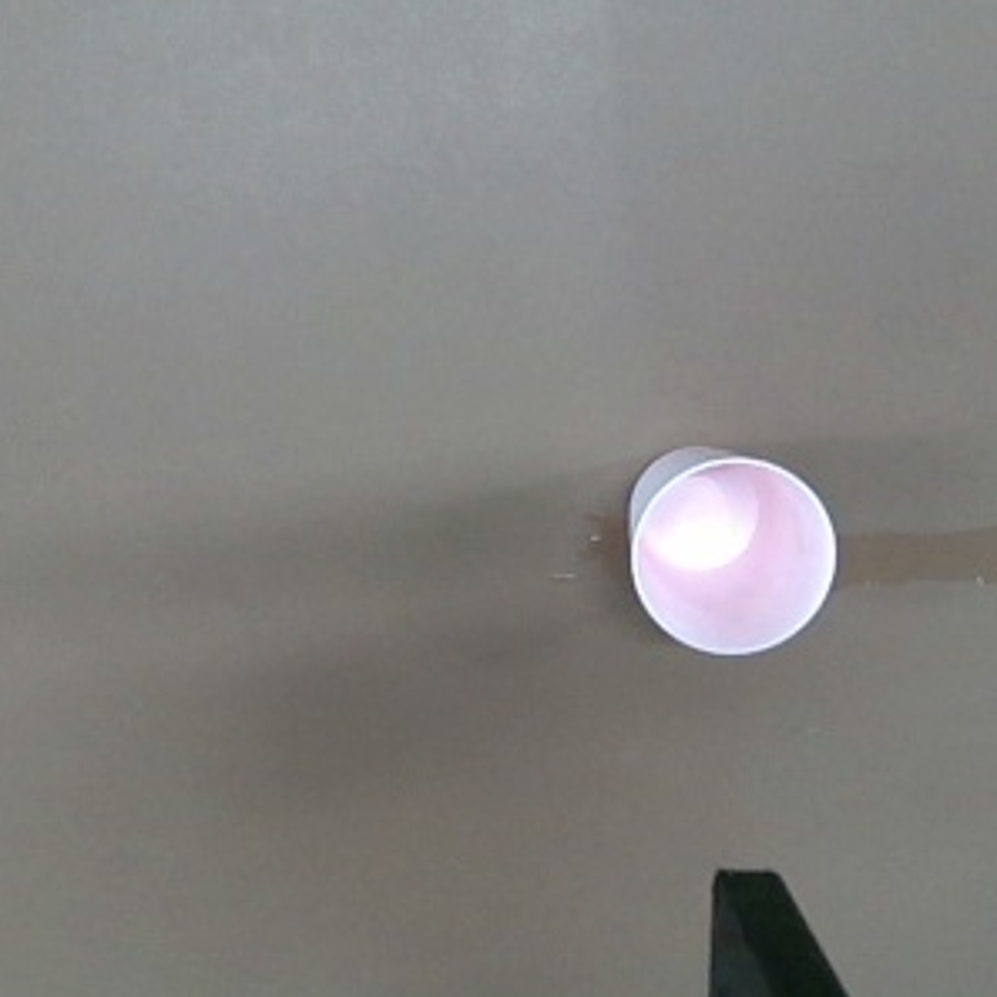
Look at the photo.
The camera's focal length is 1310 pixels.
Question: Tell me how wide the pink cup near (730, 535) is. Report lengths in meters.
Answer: Probably around 0.08 m.

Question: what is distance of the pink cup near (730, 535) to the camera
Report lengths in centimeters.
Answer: Roughly 55 cm from the viewpoint.

